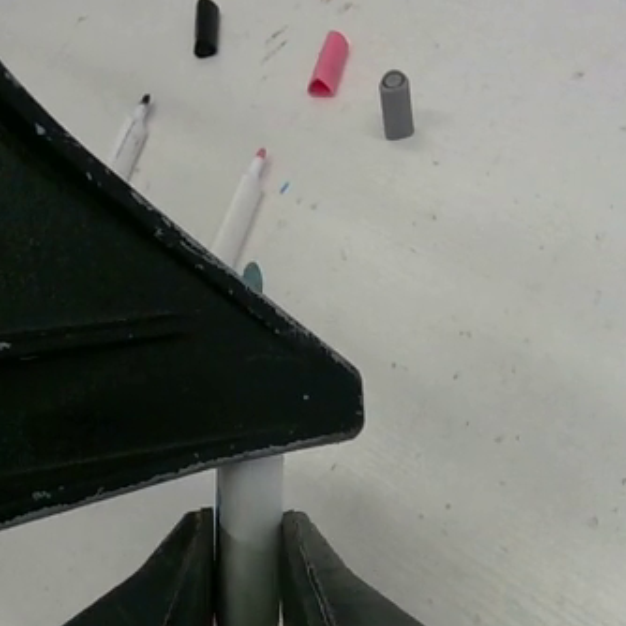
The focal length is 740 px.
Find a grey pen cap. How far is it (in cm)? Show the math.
Position in the image: (392, 89)
Edges: (392, 70), (399, 137)
Apparent size = √((399 - 392)² + (137 - 70)²) = 67 px
True size ≈ 2.9 cm
Distance from the camera = focal length × true size / apparent size = 740 × 2.9 / 67 = 32.0 cm
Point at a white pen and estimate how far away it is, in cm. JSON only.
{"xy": [130, 141], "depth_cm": 36.3}
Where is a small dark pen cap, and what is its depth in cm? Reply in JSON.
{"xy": [205, 10], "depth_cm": 37.8}
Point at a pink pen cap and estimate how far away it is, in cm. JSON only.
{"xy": [334, 55], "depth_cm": 34.5}
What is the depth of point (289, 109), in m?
0.35
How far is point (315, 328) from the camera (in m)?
0.30
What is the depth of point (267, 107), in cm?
35.4
